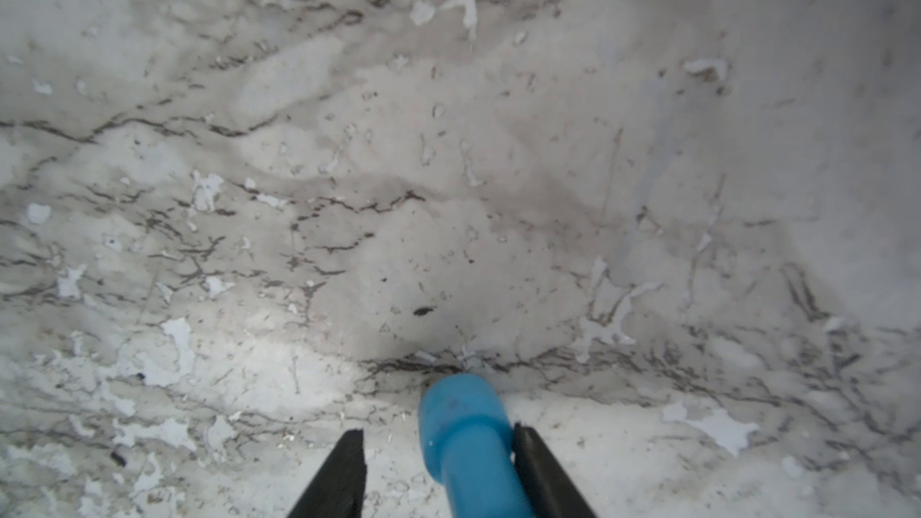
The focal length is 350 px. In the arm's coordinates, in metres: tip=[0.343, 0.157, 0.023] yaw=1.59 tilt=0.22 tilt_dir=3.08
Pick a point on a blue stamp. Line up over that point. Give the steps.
Blue stamp: at (467, 446)
Spot straight below the gripper: (431, 452)
Error right in the picture ≈ 0.009 m
Error up in the picture ≈ 0.011 m
Picture right, in the arm's axes = (cos(yaw), sin(yaw)) = (cos(1.59), sin(1.59)) = (-0.019, 1.000)
Picture up, in the arm's axes = (-sin(yaw), cos(yaw)) = (-1.000, -0.019)
Move = error right × picture right + error up × picture up = 0.009 × (-0.019, 1.000) + 0.011 × (-1.000, -0.019) = (-0.011, 0.009) m
New position = tip + move = (0.343, 0.157) + (-0.011, 0.009) = (0.332, 0.166) m
Length of the move = √((-0.011)² + 0.009²) = 0.014 m
Lined up before the move (within 0.02 m)? 0.014 < 0.02, so yes
